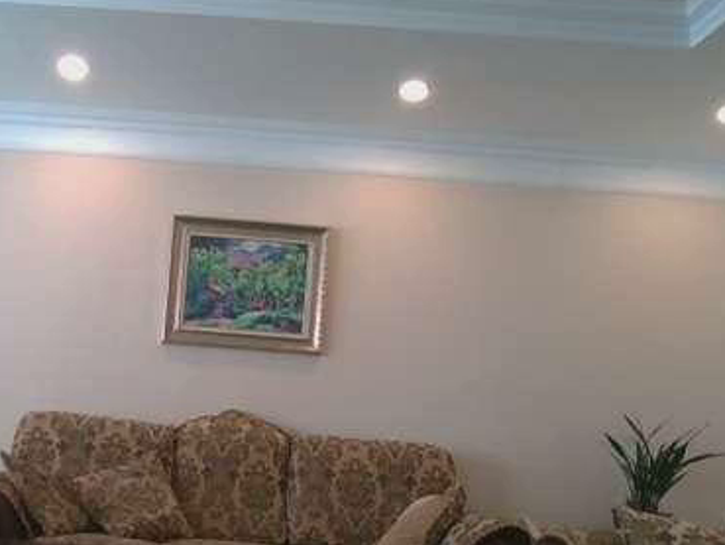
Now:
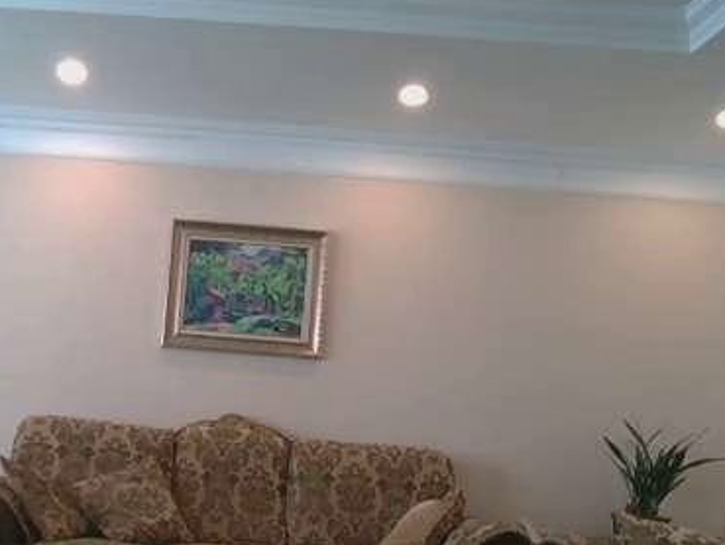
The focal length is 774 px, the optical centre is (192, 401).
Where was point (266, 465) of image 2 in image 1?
[266, 460]
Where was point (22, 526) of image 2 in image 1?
[23, 520]
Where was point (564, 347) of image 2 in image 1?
[565, 343]
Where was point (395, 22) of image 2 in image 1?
[396, 17]
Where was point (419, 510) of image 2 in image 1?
[420, 505]
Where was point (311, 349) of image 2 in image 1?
[312, 345]
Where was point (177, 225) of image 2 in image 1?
[178, 221]
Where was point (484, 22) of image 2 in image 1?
[484, 17]
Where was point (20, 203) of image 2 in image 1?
[21, 199]
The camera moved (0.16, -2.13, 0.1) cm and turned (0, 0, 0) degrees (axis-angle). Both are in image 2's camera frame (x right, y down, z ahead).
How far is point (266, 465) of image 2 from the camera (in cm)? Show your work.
Match in image 1: (266, 460)
Lens distortion: small
With the camera's turn undone = (266, 460) rotated by (0, 0, 0) degrees = (266, 460)
Parallax in y = 460 − 465 = -5 px, too small to triangulate
Depth by eye ≈ 359.7 cm
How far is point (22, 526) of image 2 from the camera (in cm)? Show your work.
Match in image 1: (23, 520)
Lens distortion: small
With the camera's turn undone = (23, 520) rotated by (0, 0, 0) degrees = (23, 520)
Parallax in y = 520 − 526 = -6 px, too small to triangulate
Depth by eye ≈ 301.4 cm
